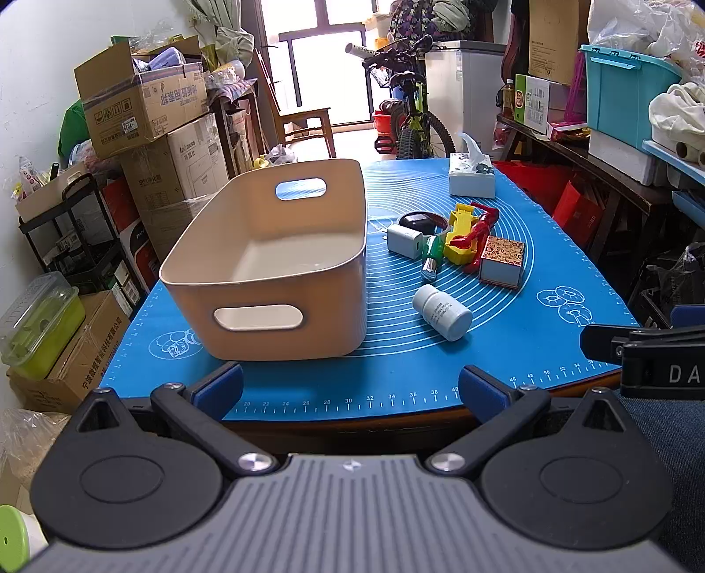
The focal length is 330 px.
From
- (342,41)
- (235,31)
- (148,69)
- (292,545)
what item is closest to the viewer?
(292,545)

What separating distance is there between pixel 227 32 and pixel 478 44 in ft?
4.548

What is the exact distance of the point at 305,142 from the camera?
2.568 meters

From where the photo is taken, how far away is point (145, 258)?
109.9 cm

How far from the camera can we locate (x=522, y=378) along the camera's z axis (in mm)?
270

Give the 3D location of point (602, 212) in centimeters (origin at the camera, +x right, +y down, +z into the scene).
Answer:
(75.1, -22.6, 77.9)

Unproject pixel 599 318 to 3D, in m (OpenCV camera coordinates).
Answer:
(0.286, 0.038, 0.309)

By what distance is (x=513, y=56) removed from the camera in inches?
40.20

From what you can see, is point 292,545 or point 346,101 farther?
point 346,101

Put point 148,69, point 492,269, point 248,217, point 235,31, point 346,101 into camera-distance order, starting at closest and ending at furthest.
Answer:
point 492,269 → point 248,217 → point 148,69 → point 235,31 → point 346,101

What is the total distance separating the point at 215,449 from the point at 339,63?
3345mm

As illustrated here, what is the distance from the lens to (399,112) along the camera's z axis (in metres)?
1.604

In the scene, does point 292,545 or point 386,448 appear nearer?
point 292,545

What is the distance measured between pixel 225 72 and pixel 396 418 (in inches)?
62.47

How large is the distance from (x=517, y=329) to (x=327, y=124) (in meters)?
1.964

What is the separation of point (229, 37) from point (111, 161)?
3.693 feet

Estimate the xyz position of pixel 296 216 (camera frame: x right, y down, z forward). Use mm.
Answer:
(-93, -110, 501)

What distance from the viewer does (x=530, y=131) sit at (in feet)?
3.249

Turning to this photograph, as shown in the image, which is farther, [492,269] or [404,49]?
[404,49]

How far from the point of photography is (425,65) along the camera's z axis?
1732 millimetres

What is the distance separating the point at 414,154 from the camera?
0.840 m

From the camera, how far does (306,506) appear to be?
0.046 meters

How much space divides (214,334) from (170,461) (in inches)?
9.83
